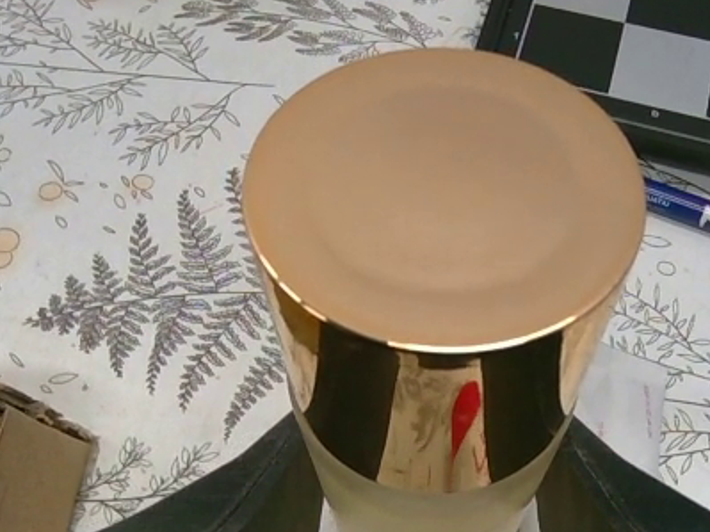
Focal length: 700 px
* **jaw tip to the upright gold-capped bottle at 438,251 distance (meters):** 0.091
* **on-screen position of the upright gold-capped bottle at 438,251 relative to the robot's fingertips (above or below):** above
